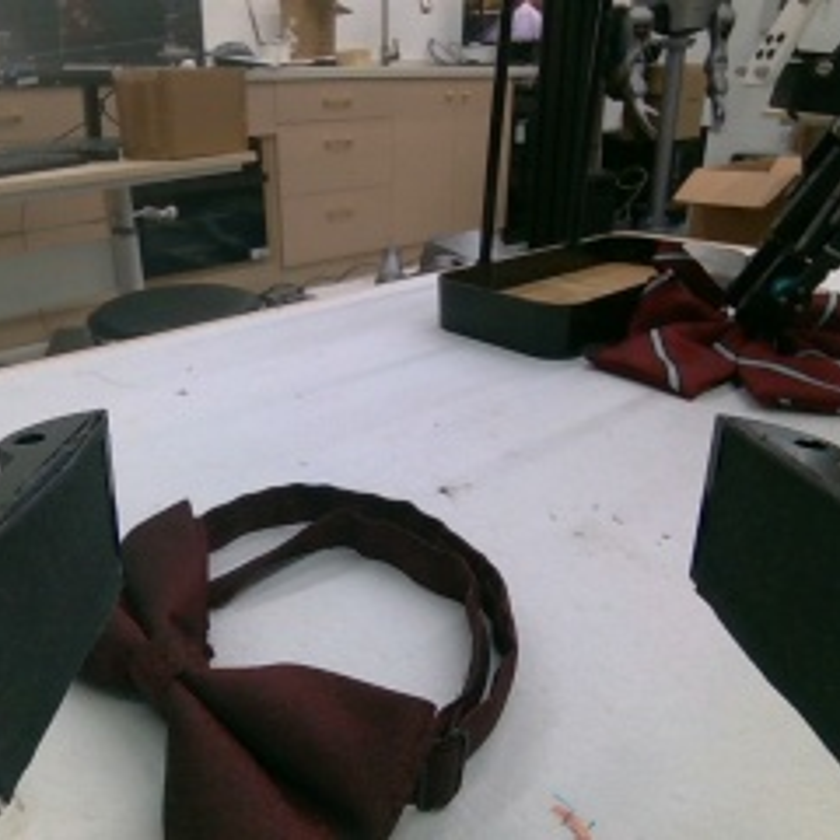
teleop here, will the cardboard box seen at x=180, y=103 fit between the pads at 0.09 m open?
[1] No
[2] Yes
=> [1] No
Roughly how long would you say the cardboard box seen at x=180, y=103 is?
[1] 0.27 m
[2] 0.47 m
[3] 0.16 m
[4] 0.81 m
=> [1] 0.27 m
